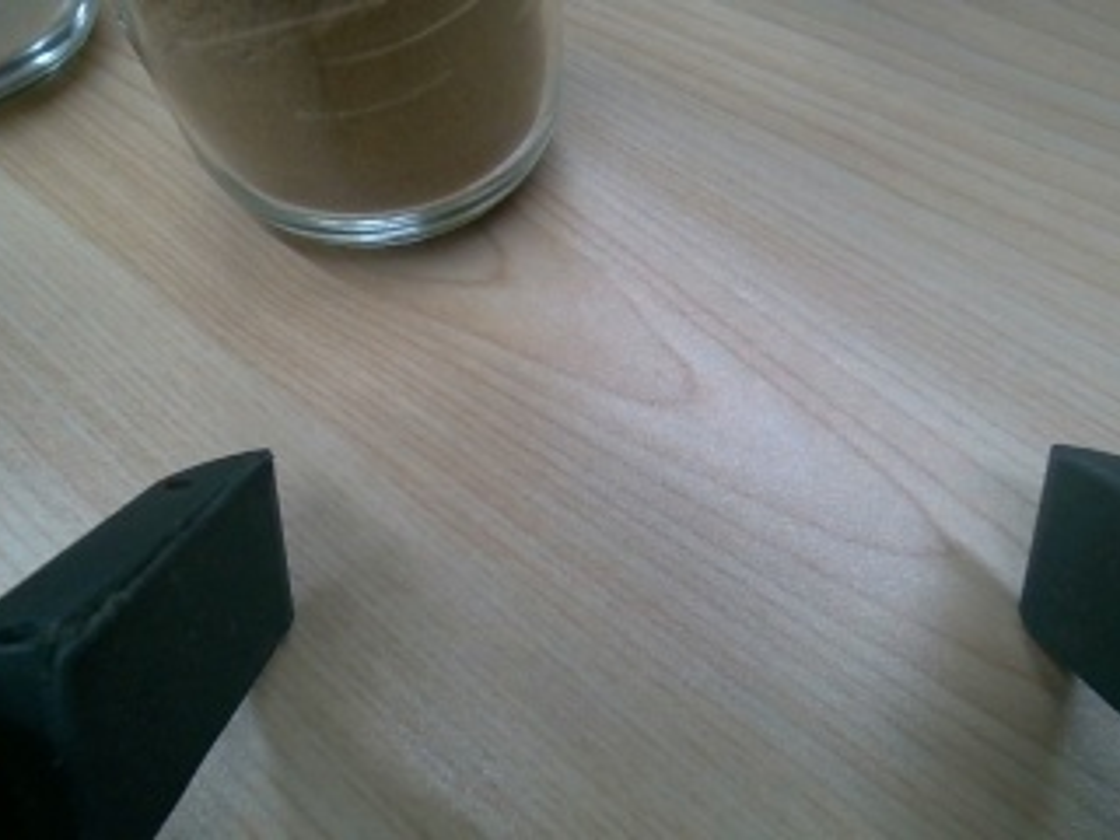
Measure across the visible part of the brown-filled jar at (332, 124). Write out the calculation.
Actual size ≈ 4.9 cm
Edge pixels: (176, 124), (551, 124)
Size in the image = 551 - 176 = 375 px
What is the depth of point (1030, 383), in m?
0.10
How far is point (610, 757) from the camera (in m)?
0.08
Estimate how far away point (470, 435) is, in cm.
9.6
